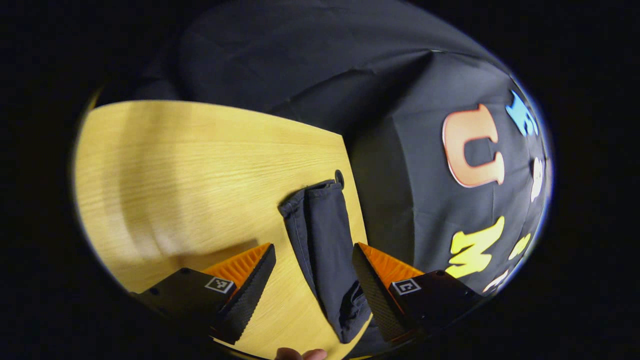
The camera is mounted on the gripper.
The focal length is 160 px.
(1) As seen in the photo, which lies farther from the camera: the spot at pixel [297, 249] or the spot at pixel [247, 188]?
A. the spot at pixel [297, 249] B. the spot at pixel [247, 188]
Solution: A
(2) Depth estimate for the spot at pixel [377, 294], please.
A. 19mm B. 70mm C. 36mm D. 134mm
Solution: B
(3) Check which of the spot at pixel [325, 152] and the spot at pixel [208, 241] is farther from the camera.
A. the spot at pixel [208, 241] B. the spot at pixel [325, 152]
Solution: B
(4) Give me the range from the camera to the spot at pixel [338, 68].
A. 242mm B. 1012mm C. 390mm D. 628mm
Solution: C
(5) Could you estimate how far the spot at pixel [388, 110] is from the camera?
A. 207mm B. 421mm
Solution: B
